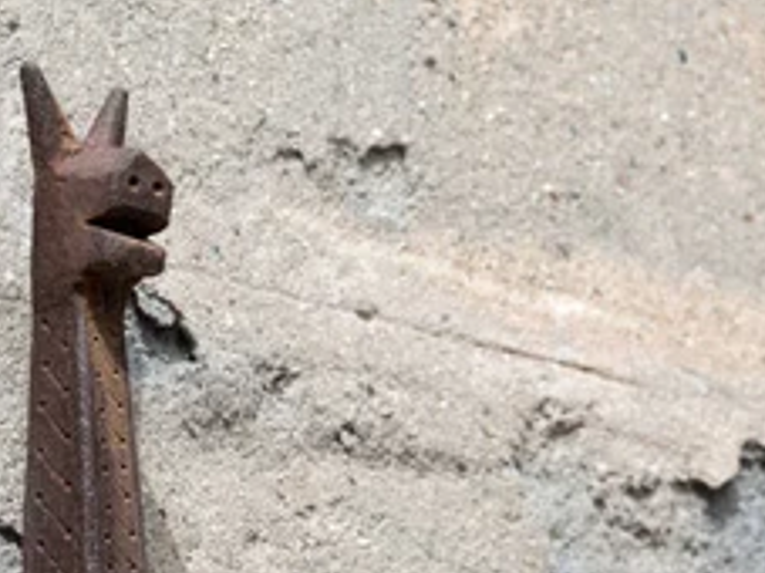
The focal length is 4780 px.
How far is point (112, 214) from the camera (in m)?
0.964
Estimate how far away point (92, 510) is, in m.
0.954
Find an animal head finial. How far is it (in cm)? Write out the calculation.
Pixel: (92, 193)
Edge pixels: (35, 65), (119, 284)
Size in the image = sqrt((119 - 35)^2 + (284 - 65)^2) = 235 px
Real size: about 4.8 cm
Distance from the camera = focal length * real size / size in the image = 4780 * 4.8 / 235 = 97.6 cm
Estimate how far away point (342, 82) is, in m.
1.050
